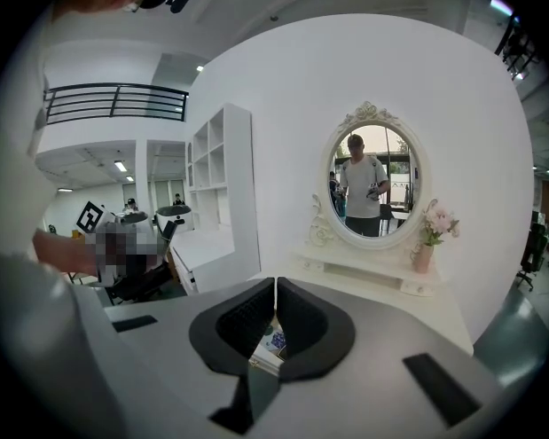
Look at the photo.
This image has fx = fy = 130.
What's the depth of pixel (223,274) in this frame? 95.0 cm
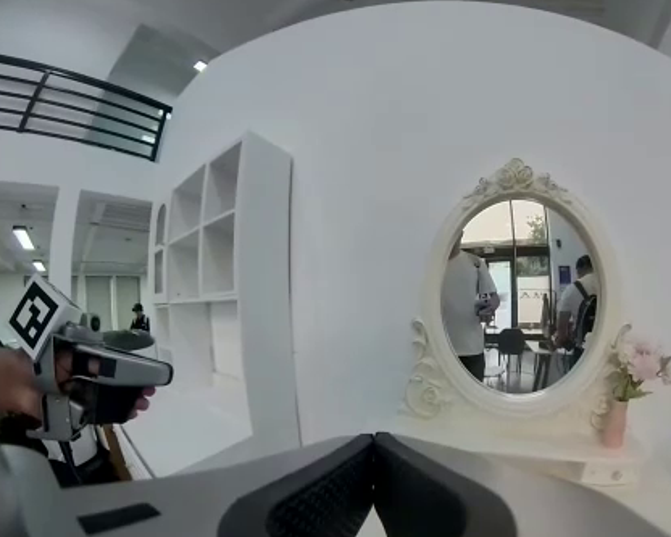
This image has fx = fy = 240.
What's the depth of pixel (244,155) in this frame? 93.7 cm
